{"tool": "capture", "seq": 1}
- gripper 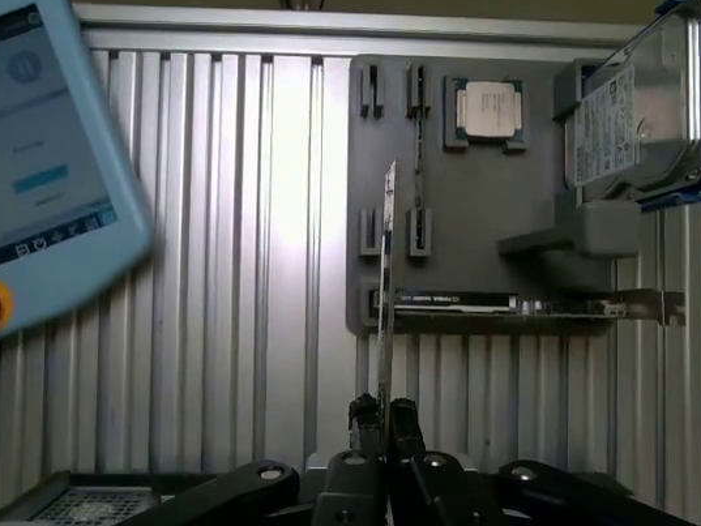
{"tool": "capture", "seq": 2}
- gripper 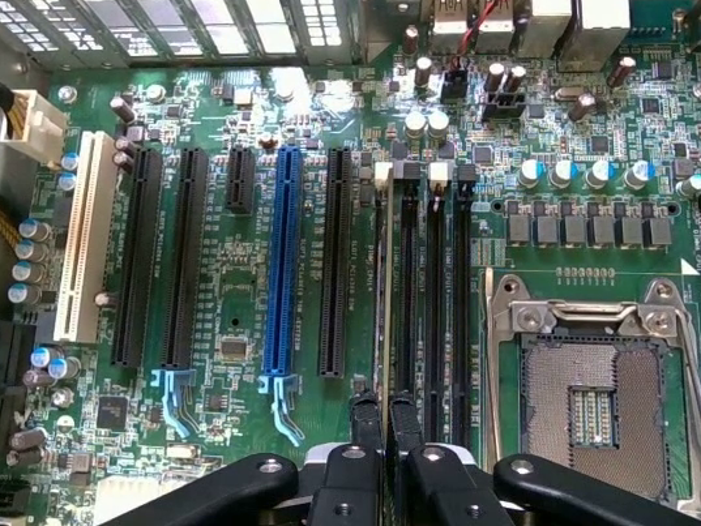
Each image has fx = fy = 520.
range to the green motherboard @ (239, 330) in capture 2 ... 20.1 cm
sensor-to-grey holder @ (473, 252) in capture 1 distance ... 39.4 cm
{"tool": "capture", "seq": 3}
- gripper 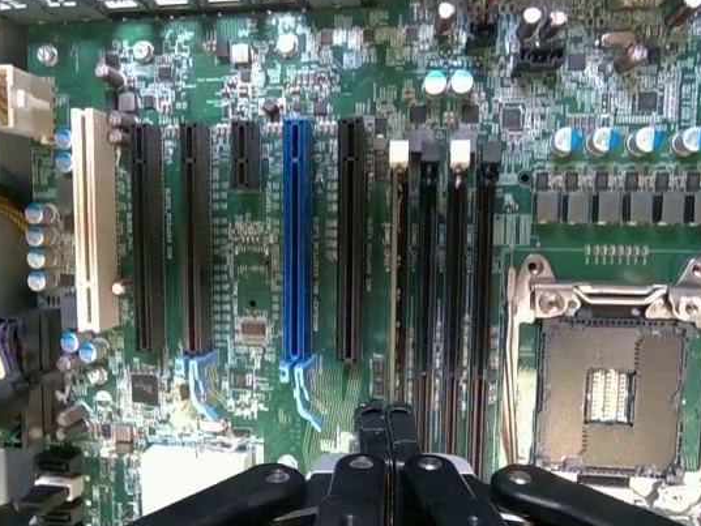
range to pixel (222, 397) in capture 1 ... 38.7 cm
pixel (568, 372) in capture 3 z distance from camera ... 18.6 cm
